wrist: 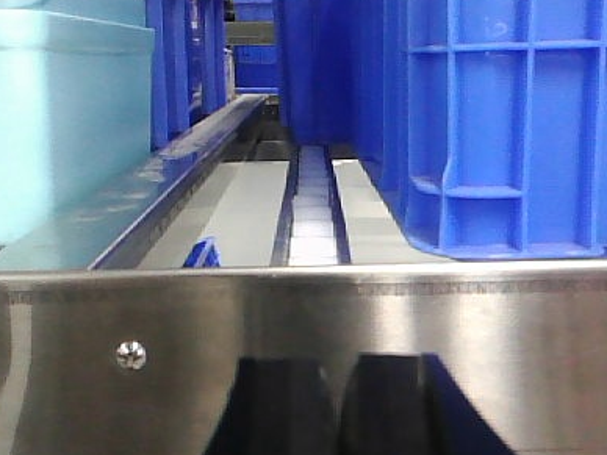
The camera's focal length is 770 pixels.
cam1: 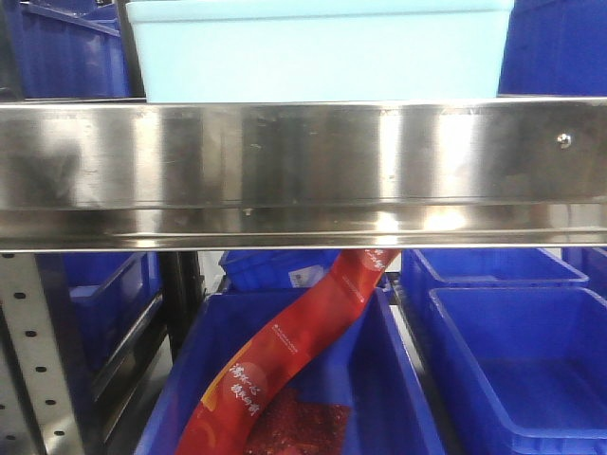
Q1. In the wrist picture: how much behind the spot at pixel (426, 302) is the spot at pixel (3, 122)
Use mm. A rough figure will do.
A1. 90 millimeters

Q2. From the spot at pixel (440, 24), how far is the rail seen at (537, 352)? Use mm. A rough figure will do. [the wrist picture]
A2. 132 millimeters

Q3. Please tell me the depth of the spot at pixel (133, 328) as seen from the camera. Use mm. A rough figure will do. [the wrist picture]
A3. 239 millimeters

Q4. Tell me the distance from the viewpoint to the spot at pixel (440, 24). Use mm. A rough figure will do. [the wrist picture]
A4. 297 millimeters

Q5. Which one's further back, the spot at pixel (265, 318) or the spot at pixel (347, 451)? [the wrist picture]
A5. The spot at pixel (265, 318)

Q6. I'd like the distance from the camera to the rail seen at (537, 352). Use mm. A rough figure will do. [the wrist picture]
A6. 244 millimeters

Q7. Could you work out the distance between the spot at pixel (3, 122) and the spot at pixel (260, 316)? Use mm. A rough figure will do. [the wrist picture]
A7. 162 millimeters

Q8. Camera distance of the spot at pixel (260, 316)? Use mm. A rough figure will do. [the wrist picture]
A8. 239 millimeters

